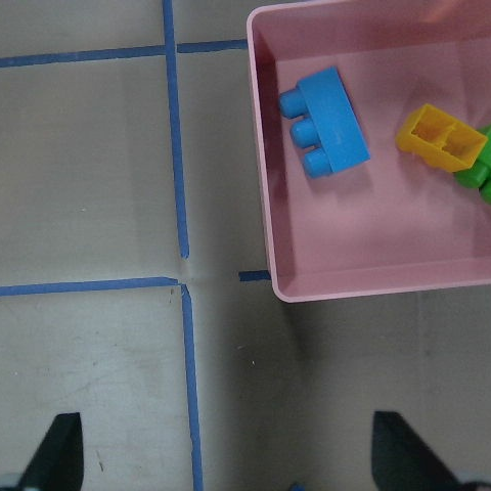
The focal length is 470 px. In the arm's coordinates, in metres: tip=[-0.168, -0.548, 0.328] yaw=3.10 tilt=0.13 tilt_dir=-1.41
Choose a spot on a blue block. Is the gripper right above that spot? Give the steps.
Blue block: pixel (329, 128)
Where the gripper would land: (216, 305)
Gap right in the picture: about 0.110 m
Gap up in the picture: about 0.171 m
Picture right, in the arm's axes = (cos(yaw), sin(yaw)) = (cos(3.10), sin(3.10)) = (-0.999, 0.042)
Picture up, in the arm's axes = (-sin(yaw), cos(yaw)) = (-0.042, -0.999)
Move = gap right * picture right + gap up * picture up = 0.110 * (-0.999, 0.042) + 0.171 * (-0.042, -0.999) = (-0.117, -0.166) m
New position = tip + move = (-0.168, -0.548) + (-0.117, -0.166) = (-0.285, -0.714) m
Length of the move = sqrt((-0.117)^2 + (-0.166)^2) = 0.203 m
Lined up (within 0.02 m)? 0.203 >= 0.02, so no
